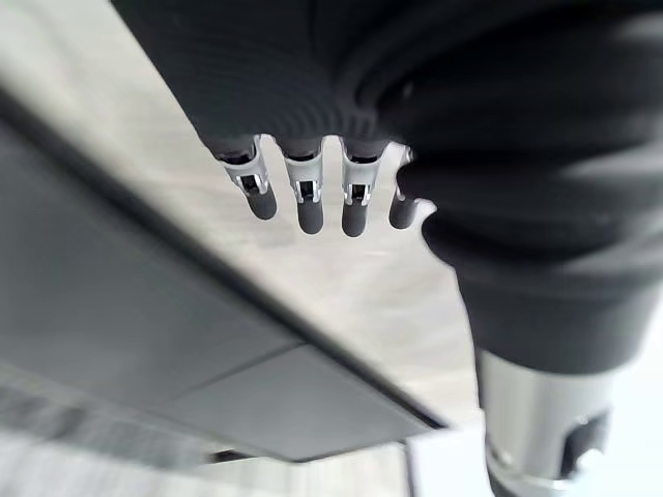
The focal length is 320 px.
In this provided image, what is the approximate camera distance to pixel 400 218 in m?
0.191

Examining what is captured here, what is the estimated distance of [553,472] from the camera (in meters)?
0.108

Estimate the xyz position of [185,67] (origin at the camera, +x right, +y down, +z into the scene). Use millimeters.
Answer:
(-31, -41, 65)

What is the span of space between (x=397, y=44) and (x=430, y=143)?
0.059 ft

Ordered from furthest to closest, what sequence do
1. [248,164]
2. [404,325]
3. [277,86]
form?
[404,325] > [248,164] > [277,86]

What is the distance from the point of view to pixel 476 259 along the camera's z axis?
0.223 ft

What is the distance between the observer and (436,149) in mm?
63

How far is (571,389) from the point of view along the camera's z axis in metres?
0.085

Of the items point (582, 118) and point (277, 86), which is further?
point (277, 86)

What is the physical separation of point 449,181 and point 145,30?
0.204 feet

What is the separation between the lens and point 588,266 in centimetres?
5.6

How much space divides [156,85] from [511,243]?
0.279 m

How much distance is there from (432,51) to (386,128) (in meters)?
0.020

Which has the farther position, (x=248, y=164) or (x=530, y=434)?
(x=248, y=164)

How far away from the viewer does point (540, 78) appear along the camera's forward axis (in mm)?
45

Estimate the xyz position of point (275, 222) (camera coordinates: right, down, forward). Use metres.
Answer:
(-0.065, -0.047, 0.328)

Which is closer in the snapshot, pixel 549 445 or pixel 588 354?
pixel 588 354

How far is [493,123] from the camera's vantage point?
2.01 inches

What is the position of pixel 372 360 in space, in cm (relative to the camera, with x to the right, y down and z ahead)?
(5.6, 15.5, 53.6)

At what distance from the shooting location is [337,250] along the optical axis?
1.145 ft

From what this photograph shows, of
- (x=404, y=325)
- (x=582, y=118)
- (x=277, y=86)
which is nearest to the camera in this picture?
(x=582, y=118)

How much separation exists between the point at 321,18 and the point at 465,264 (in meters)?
0.055

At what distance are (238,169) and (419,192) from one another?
0.106m
